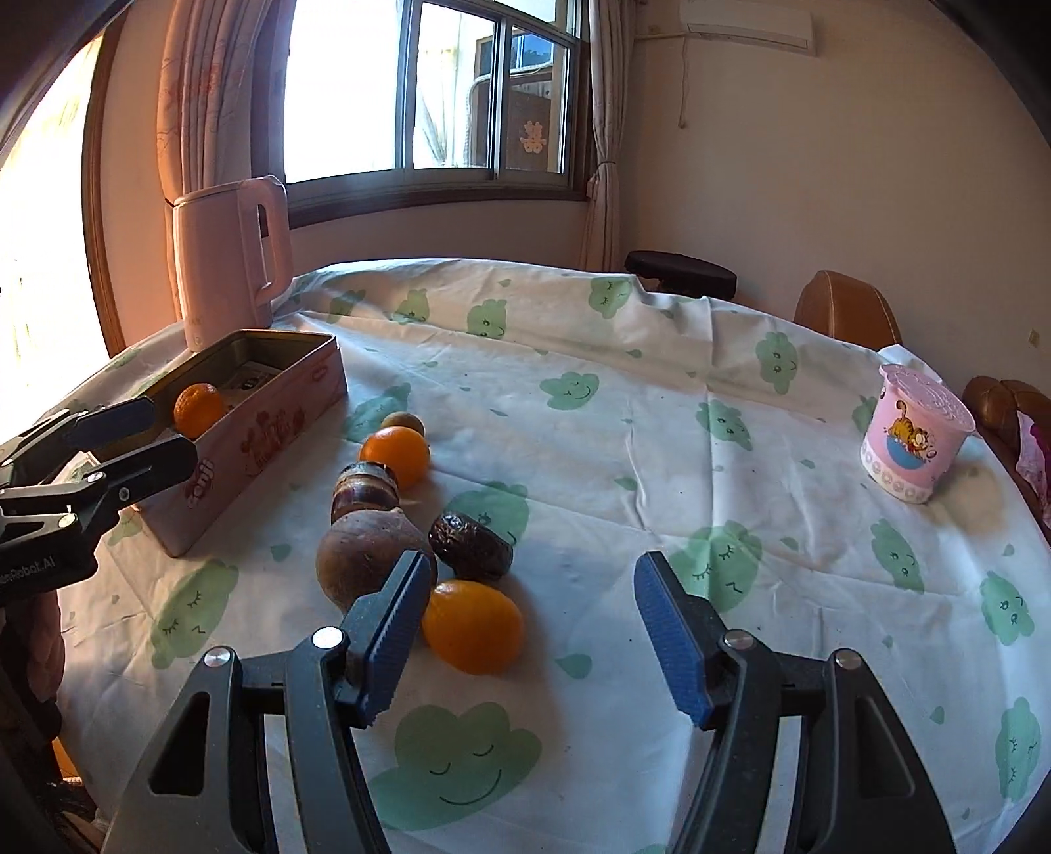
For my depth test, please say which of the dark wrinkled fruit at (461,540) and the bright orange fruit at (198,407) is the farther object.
the bright orange fruit
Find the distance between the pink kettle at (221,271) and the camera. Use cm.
34.8 cm
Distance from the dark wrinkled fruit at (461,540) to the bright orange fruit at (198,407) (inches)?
9.7 in
